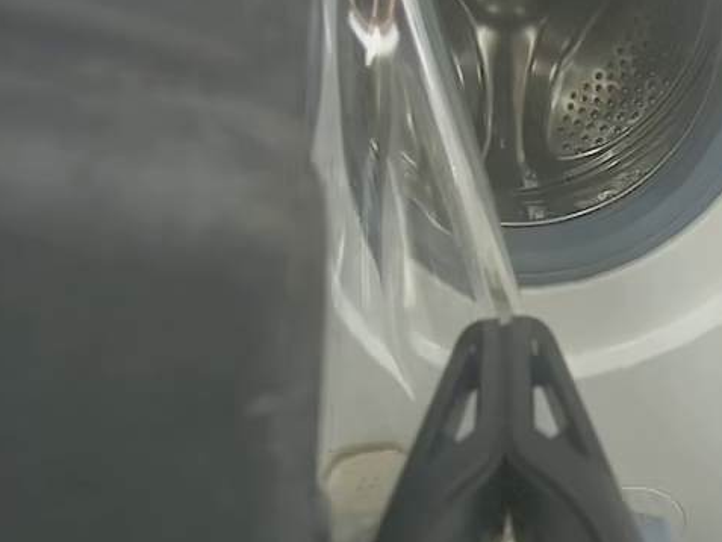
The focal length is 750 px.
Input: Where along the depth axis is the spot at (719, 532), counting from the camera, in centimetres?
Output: 61.0 centimetres
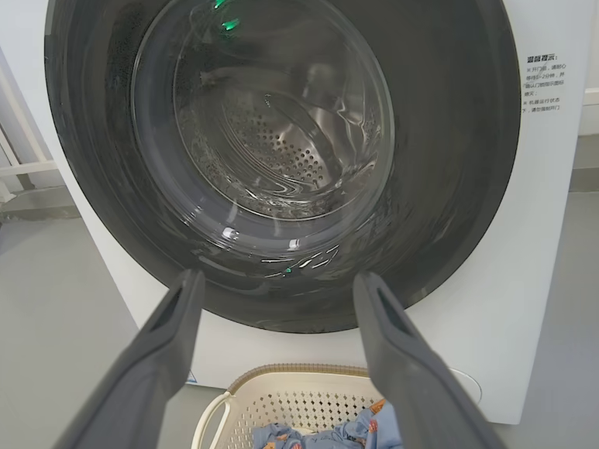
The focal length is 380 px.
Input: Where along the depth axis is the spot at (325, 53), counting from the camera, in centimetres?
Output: 34.2 centimetres
